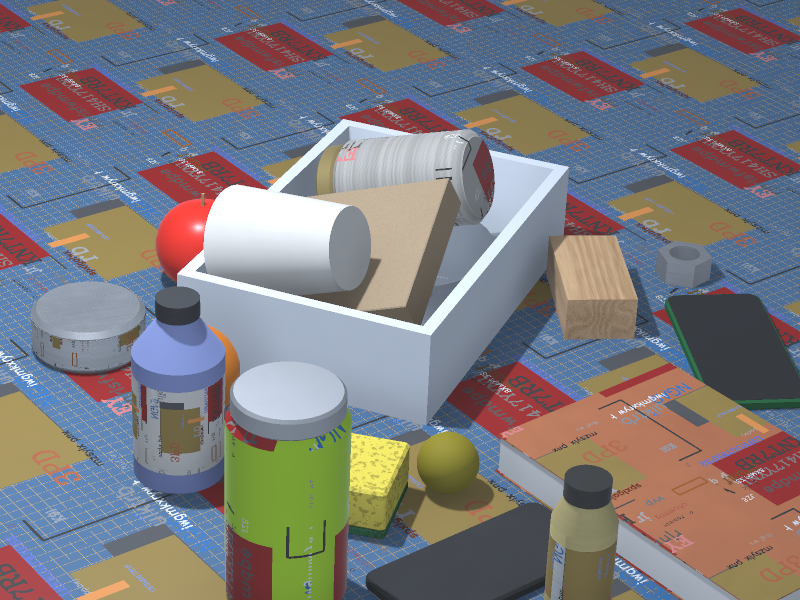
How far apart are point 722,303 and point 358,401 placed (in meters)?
0.33

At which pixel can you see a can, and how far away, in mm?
(87, 326), 1664 mm

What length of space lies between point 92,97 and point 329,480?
816 mm

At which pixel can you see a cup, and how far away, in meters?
(286,241), 1.628 meters

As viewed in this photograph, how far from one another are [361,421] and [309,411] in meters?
0.28

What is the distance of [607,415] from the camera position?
5.227 ft

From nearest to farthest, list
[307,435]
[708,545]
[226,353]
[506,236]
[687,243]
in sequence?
[307,435], [708,545], [226,353], [506,236], [687,243]

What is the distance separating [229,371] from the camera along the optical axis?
1.60 meters

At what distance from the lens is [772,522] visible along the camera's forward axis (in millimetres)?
1486

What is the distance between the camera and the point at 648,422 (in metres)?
1.59

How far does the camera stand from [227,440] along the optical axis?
4.527ft

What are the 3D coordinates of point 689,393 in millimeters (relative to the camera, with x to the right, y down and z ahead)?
(207, 67, 1623)

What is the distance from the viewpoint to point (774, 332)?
1.75 metres

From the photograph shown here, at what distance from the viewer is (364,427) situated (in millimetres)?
1624

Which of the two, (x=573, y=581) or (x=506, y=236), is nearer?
(x=573, y=581)

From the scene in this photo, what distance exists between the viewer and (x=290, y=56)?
219.6 cm

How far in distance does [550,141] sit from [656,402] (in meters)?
0.49

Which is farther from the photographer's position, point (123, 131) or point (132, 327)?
point (123, 131)

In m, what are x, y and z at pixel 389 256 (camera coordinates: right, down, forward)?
(-0.008, -0.032, 1.681)
